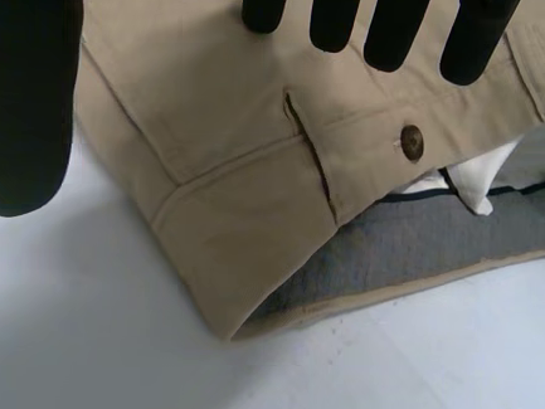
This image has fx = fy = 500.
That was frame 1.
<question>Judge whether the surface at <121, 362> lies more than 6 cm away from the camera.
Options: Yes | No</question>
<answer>Yes</answer>
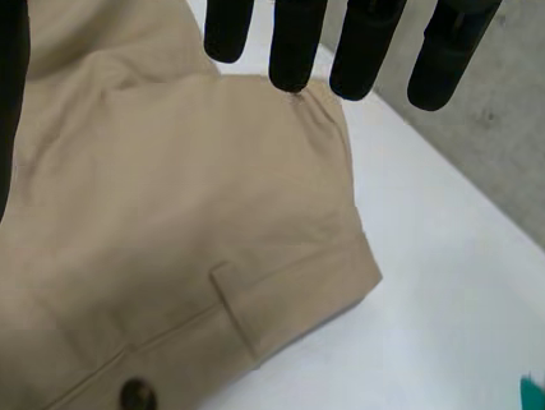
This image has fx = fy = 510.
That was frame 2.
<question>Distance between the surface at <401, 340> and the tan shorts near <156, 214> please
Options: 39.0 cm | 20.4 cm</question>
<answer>20.4 cm</answer>
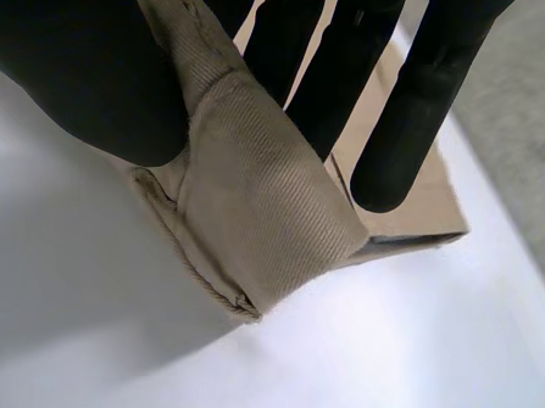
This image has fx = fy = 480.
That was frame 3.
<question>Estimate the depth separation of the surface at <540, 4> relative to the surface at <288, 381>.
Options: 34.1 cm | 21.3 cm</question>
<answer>34.1 cm</answer>
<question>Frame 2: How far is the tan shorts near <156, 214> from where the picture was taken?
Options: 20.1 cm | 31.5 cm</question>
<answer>31.5 cm</answer>
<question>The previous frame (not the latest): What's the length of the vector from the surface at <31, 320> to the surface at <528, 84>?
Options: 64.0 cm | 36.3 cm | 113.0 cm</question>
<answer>64.0 cm</answer>
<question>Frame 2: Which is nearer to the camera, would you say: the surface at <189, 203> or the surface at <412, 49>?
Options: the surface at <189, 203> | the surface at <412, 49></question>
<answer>the surface at <189, 203></answer>
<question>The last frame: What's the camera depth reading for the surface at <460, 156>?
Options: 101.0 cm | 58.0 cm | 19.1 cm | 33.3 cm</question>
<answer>58.0 cm</answer>
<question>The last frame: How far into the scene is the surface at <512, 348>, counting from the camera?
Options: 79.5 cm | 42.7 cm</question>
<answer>42.7 cm</answer>
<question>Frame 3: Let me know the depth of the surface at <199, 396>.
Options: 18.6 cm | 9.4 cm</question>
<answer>18.6 cm</answer>
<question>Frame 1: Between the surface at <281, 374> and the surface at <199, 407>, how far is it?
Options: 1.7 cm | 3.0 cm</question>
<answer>3.0 cm</answer>
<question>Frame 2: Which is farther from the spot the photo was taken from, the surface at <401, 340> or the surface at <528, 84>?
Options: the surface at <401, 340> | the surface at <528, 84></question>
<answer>the surface at <528, 84></answer>
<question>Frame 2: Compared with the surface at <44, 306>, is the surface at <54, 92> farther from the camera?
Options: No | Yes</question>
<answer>Yes</answer>
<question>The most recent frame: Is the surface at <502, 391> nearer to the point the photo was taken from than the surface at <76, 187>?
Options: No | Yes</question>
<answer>No</answer>
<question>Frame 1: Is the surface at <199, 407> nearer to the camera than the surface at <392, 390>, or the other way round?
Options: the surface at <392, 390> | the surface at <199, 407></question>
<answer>the surface at <199, 407></answer>
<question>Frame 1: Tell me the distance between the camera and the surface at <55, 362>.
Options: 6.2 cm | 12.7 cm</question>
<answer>12.7 cm</answer>
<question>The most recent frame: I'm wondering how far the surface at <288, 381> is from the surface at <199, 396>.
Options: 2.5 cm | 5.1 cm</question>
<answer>5.1 cm</answer>
